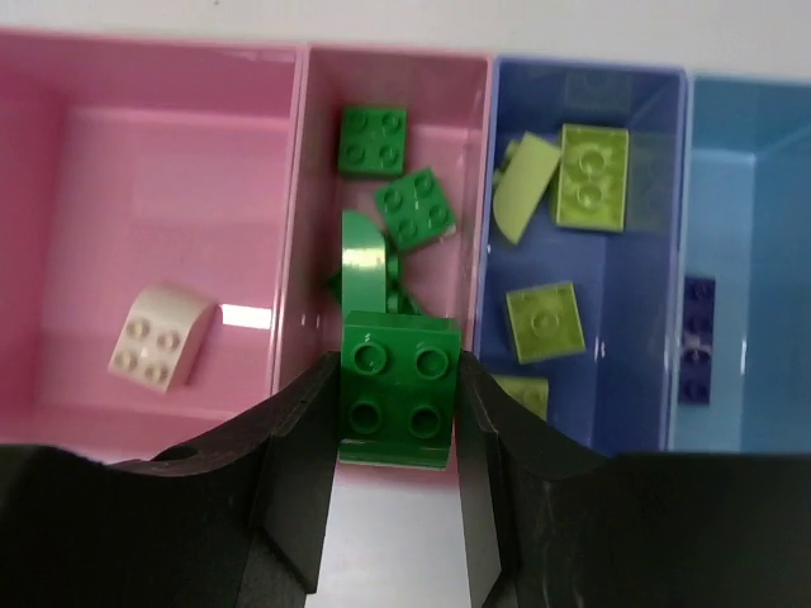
Q1. Suppose the green lego at (545, 317) is to be moved into the purple lego at (700, 290)'s column of the photo. Is the needed shift toward the left?
A1. no

Q2. Which way should the wrist camera pan, left or right, to push the green lego at (545, 317) out of the image soonest?
A2. left

